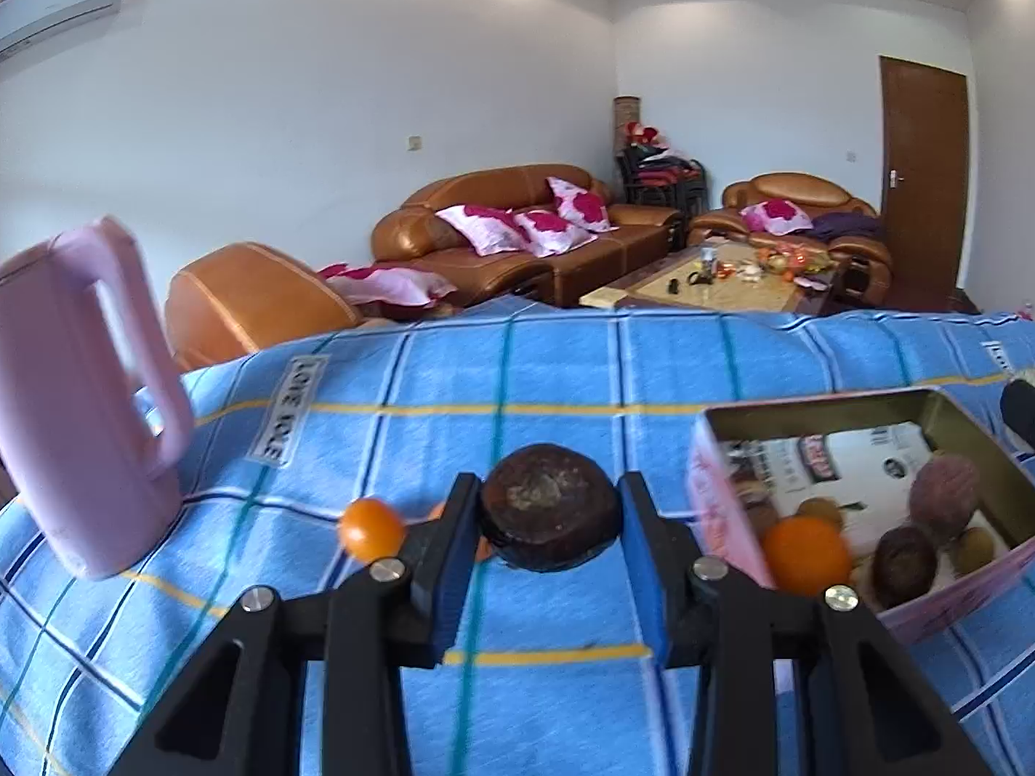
Prompt: More than 7 cm wide: is that true of the dark brown round fruit @ x=551, y=510?
(1) Yes
(2) No
Response: 2

Prompt: Which would the camera see as farther away: the dark brown round fruit @ x=551, y=510 or the blue checked cloth @ x=554, y=716?
(1) the blue checked cloth
(2) the dark brown round fruit
Response: 1

Prompt: What is the distance between the camera and the box @ x=725, y=513?
(1) 75 cm
(2) 37 cm
(3) 18 cm
(4) 9 cm
Response: 3

